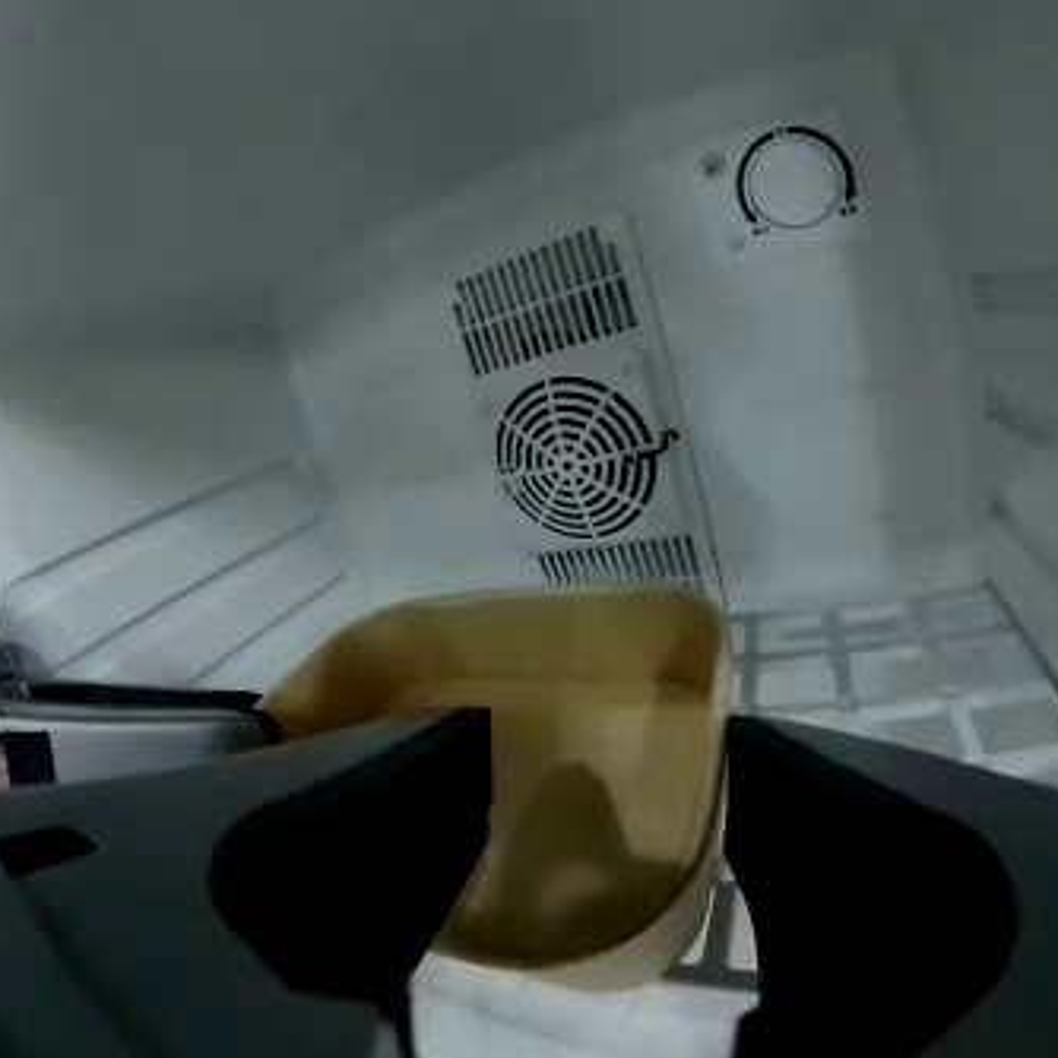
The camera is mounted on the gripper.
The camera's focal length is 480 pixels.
Which is the more faraway one, the white shelf at x=907, y=657 or the round fan grille at x=584, y=457? Reply in plain English.
Answer:
Between the white shelf at x=907, y=657 and the round fan grille at x=584, y=457, the more distant from the lens is the round fan grille.
what depth is the dial at x=790, y=182 at
[cm] Reply in plain English.
Answer:
Along the camera's viewing axis, the dial at x=790, y=182 is 16.2 centimeters out.
I'd like to know the width of the round fan grille at x=584, y=457. [cm] Reply in plain English.
Answer:
The physical width of the round fan grille at x=584, y=457 comes out to 8.1 centimeters.
